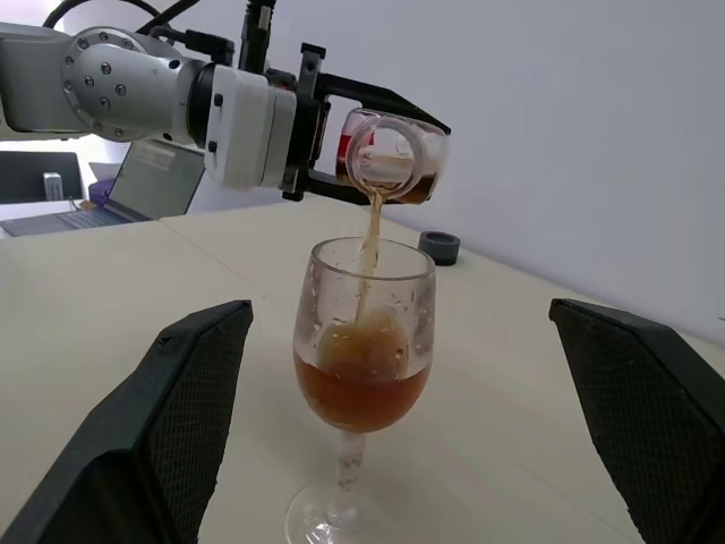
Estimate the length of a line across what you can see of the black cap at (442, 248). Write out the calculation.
True size ≈ 6.2 cm
Edges: (418, 243), (458, 252)
Size in pixels = √((458 - 418)² + (252 - 243)²) = 41 px
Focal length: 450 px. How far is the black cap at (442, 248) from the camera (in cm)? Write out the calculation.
Depth = focal length × true size / size in pixels = 450 × 6.2 / 41 = 68.0 cm
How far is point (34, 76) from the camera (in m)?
0.231
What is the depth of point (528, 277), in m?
0.702
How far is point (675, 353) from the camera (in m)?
0.070
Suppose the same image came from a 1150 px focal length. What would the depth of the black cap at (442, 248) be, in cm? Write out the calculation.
Depth = focal length × true size / size in pixels = 1150 × 6.2 / 41 = 173.9 cm
